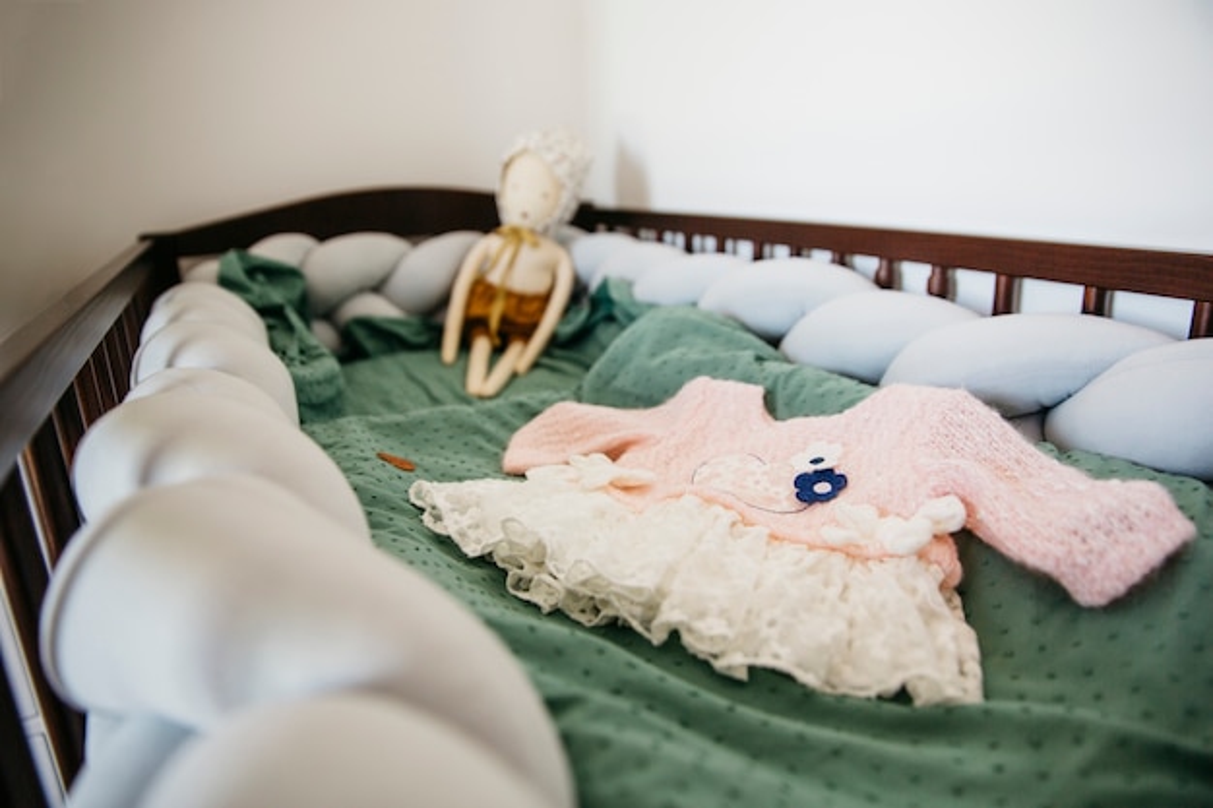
[request] I'd like to know the width of the fabric doll. [millimetres] A rough figure will do. Use a full sentence.
[reply] Measured across, the fabric doll comes to 142 mm.
[request] Looking at this picture, how long is the baby outfit in millimetres? A rough figure will do. Use a full sentence.
[reply] Lengthwise, the baby outfit comes in at around 481 mm.
[request] So how far away from us is the sweater sleeve @ column 1055, row 506 in this picture in millimetres? A rough figure will do. Use a full sentence.
[reply] The range from the camera to the sweater sleeve @ column 1055, row 506 is 515 mm.
